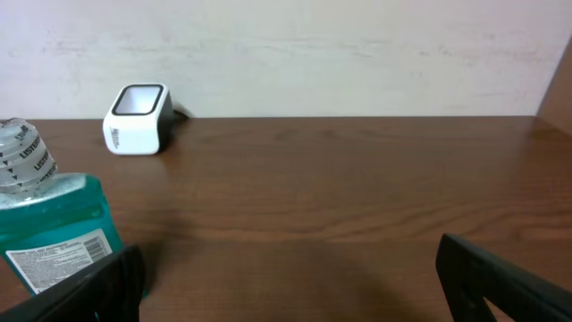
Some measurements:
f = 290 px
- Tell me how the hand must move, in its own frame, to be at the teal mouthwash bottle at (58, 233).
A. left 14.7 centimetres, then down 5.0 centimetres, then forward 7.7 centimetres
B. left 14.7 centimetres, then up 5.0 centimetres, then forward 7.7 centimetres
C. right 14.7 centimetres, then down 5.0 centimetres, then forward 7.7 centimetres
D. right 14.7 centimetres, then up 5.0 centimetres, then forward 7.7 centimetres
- A
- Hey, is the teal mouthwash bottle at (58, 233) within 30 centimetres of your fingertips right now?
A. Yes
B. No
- A
